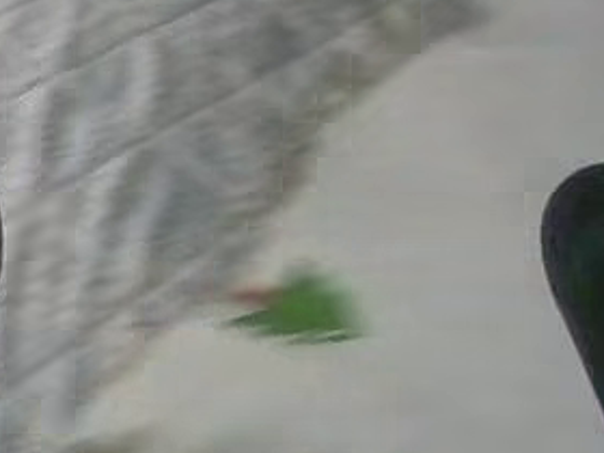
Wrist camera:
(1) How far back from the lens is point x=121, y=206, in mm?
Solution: Somewhere near 528 millimeters.
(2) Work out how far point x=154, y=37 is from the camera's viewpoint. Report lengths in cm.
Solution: Approximately 65.4 centimeters.
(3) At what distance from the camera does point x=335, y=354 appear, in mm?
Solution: Estimated at 318 millimeters.
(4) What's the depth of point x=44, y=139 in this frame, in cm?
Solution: Approximately 56.0 centimeters.
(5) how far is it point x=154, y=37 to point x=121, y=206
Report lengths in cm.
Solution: Roughly 18.2 centimeters in a straight line.
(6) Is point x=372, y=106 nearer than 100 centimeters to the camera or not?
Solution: yes
